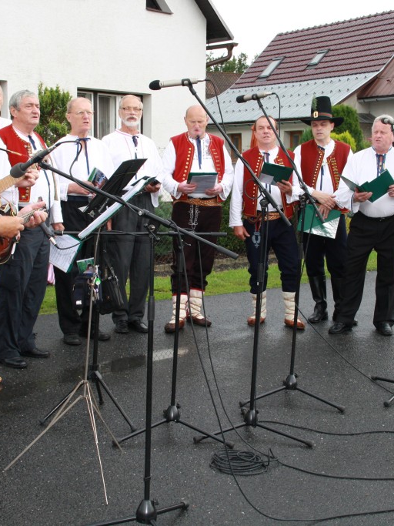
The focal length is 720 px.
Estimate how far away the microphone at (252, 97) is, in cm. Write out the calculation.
Edges: (235, 99), (274, 93)
True size across the view ≈ 26.0 cm
Apparent size = √((274 − 235)² + (99 − 93)²) = 39 px
Distance from the camera = focal length × true size / apparent size = 720 × 26.0 / 39 = 480.0 cm
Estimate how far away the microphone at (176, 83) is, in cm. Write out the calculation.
Edges: (148, 85), (204, 80)
True size across the view ≈ 32.7 cm
Apparent size = √((204 − 148)² + (85 − 80)²) = 56 px
Distance from the camera = focal length × true size / apparent size = 720 × 32.7 / 56 = 420.4 cm
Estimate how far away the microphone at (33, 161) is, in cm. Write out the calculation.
Edges: (9, 175), (49, 153)
True size across the view ≈ 21.3 cm
Apparent size = √((49 − 9)² + (175 − 153)²) = 46 px
Distance from the camera = focal length × true size / apparent size = 720 × 21.3 / 46 = 333.4 cm
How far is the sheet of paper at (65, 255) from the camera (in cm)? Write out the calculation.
Edges: (70, 235), (55, 267)
True size across the view ≈ 29.2 cm
Apparent size = √((70 − 55)² + (267 − 235)²) = 35 px
Distance from the camera = focal length × true size / apparent size = 720 × 29.2 / 35 = 600.7 cm
